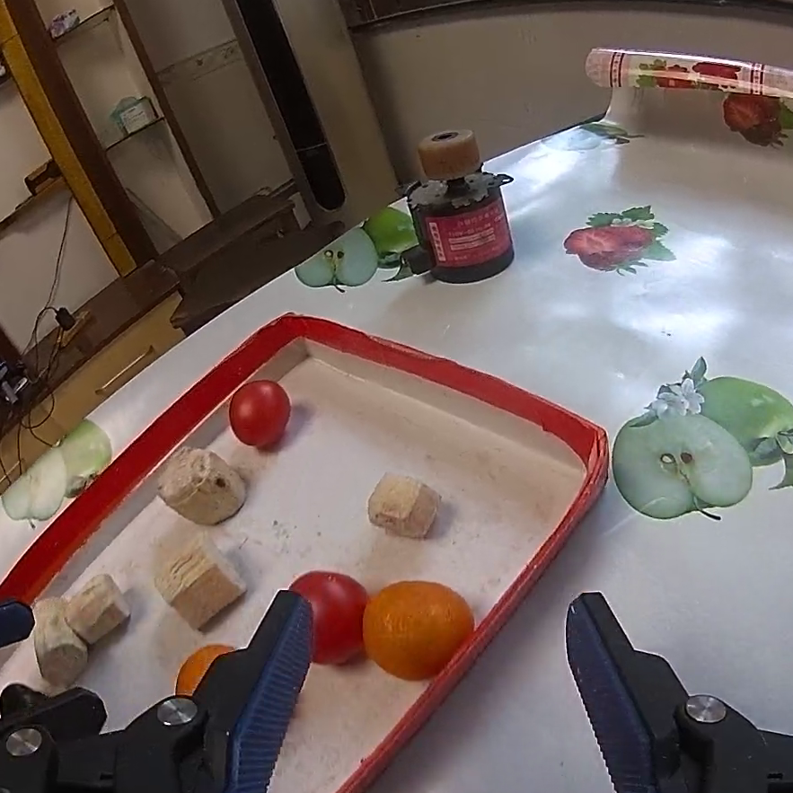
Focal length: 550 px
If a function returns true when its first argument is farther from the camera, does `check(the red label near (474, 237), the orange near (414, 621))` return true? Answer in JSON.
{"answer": "yes"}
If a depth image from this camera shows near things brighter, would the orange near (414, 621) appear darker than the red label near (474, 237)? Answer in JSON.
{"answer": "no"}
